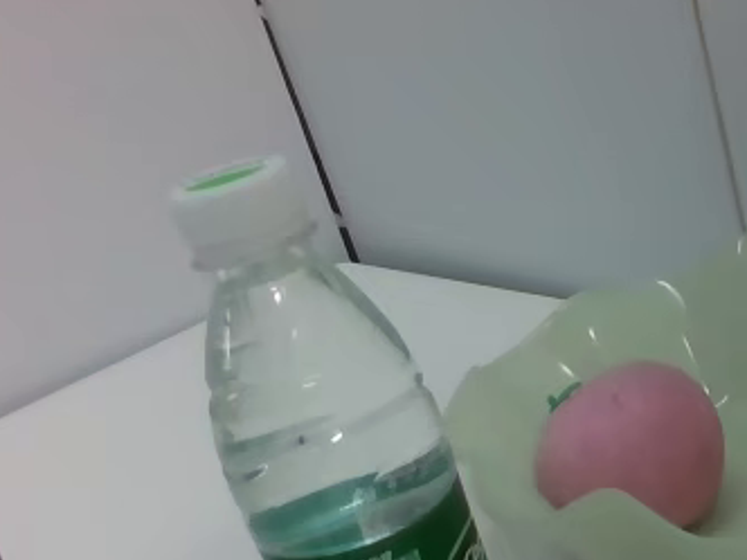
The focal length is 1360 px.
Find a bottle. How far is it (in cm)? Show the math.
Location: (336, 453)
Edge pixels: (238, 505), (441, 432)
Span in the image = √((441 - 238)² + (505 - 432)²) = 216 px
Physical span ≈ 5.7 cm
Distance = focal length × physical span / span in the image = 1360 × 5.7 / 216 = 35.9 cm
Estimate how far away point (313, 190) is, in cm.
89.3
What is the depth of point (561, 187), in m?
0.685
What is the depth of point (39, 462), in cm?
71.8
